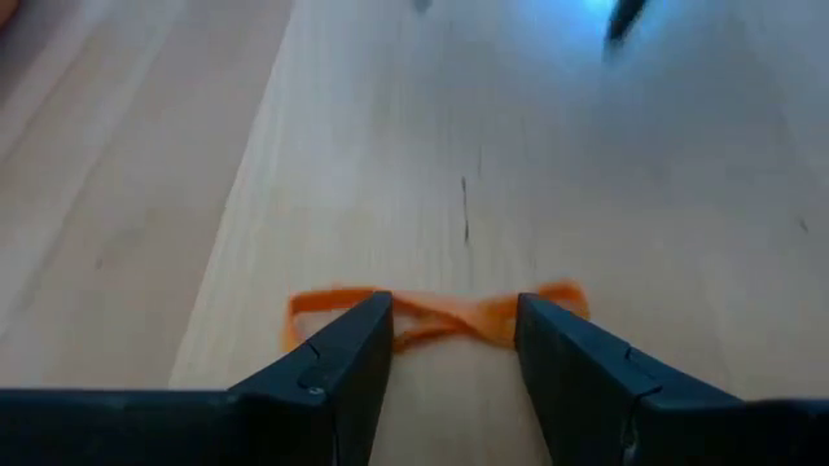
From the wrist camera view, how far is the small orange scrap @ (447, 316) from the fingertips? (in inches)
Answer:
approx 0.2 inches
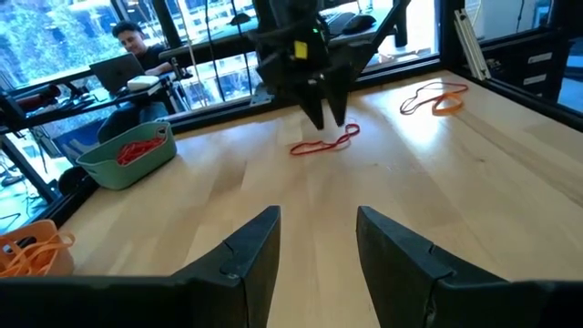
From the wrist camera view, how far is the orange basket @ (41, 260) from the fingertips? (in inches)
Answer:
approx 13.6 inches
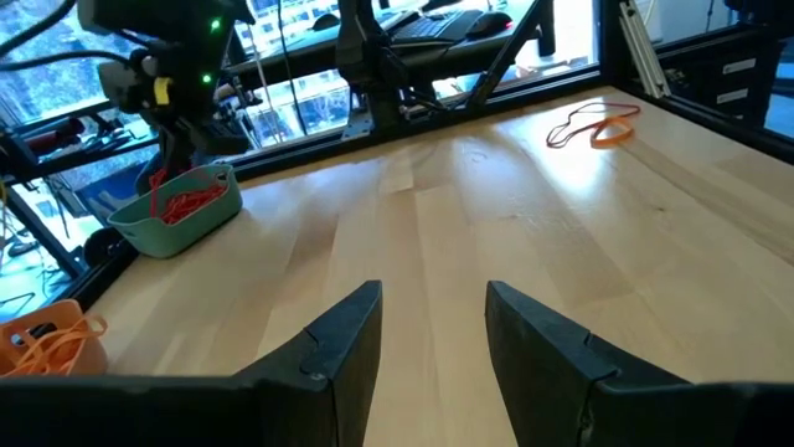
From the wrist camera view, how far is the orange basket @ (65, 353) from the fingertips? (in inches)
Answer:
approx 13.8 inches
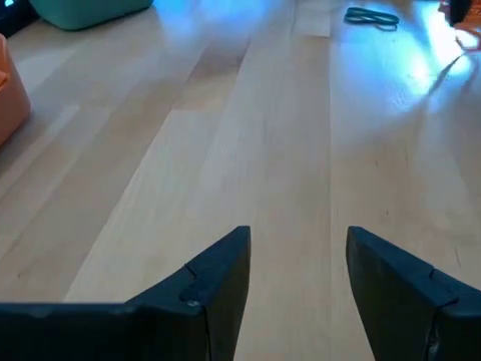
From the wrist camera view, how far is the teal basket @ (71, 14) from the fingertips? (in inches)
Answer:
approx 16.2 inches
